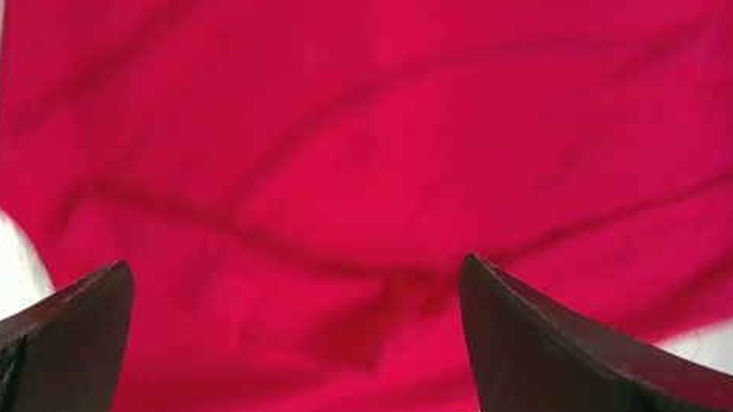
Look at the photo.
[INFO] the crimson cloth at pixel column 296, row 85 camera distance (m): 0.321
